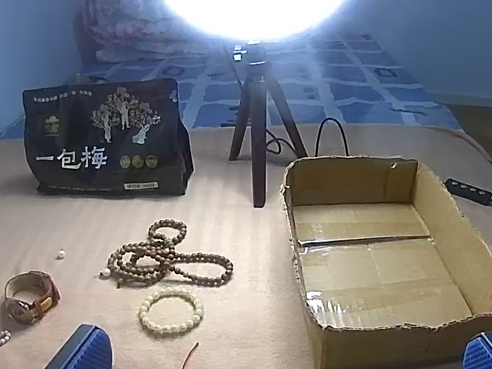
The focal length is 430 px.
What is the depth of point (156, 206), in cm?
52.5
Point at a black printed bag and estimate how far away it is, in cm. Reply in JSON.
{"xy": [108, 137], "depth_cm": 52.3}
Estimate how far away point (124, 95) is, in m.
0.500
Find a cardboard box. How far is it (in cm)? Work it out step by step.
Pixel: (401, 280)
Edges: (296, 273), (484, 241)
Size in pixels = sqrt((484 - 296)**2 + (273 - 241)**2) = 191 px
Actual size ~ 18.7 cm
Distance from the camera = focal length * actual size / size in pixels = 430 * 18.7 / 191 = 42.1 cm
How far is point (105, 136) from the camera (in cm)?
52.2
